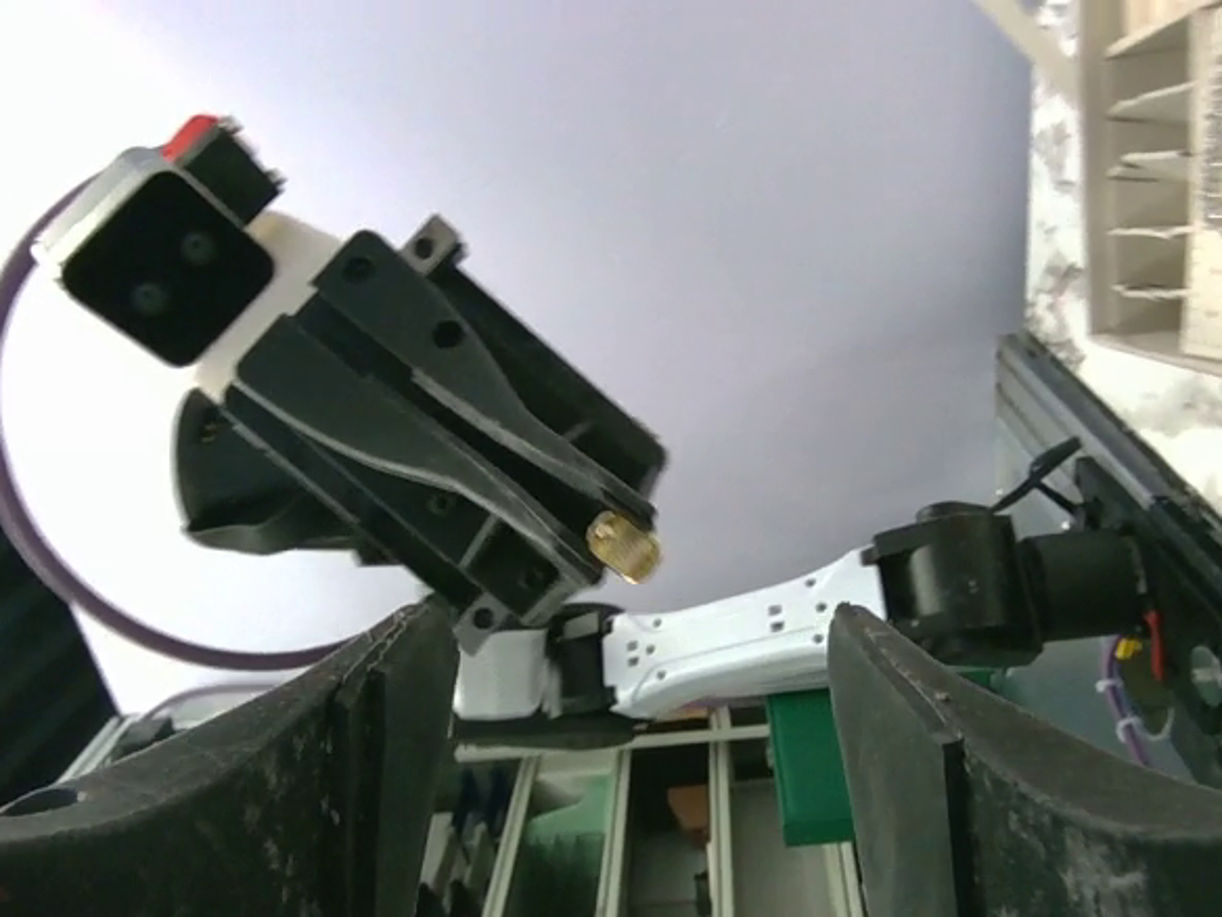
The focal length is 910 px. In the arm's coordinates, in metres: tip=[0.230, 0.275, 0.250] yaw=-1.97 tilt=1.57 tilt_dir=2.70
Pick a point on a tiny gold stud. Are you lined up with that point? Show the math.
Tiny gold stud: pixel (624, 547)
Where the gripper would land if lowered straight down: right of the picture
Offset right in the picture ~ 0.008 m (as if seen from straight overhead; perspective puts the point's pixel left of the landing spot)
Offset up in the picture ~ -0.023 m
Picture right, in the arm's axes = (cos(yaw), sin(yaw)) = (cos(-1.97), sin(-1.97)) = (-0.389, -0.921)
Picture up, in the arm's axes = (-sin(yaw), cos(yaw)) = (0.921, -0.389)
Move = offset right * picture right + offset up * picture up = 0.008 * (-0.389, -0.921) + (-0.023) * (0.921, -0.389) = (-0.024, 0.002) m
Goal = tip + move = (0.230, 0.275) + (-0.024, 0.002) = (0.206, 0.277) m
Length of the move = sqrt((-0.024)**2 + 0.002**2) = 0.024 m
Lined up (within 0.02 m)? 0.024 >= 0.02, so no
